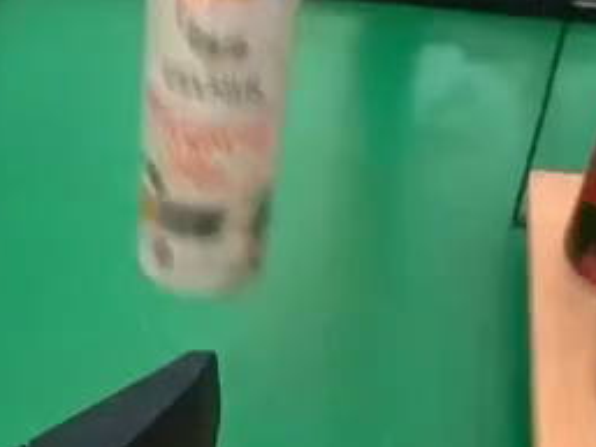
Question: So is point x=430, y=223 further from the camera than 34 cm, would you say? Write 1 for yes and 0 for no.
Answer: 1

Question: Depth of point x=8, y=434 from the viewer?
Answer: The camera is 40.5 cm from point x=8, y=434.

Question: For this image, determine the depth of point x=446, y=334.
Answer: I'd say 43.9 cm.

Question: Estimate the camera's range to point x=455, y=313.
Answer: Maybe 45.0 cm.

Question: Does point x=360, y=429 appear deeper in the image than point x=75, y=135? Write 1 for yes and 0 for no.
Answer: 0

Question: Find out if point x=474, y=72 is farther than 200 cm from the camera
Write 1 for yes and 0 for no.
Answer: 0

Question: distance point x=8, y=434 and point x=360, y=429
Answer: Around 18.6 cm.

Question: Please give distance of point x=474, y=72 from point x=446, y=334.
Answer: The distance is about 26.5 cm.

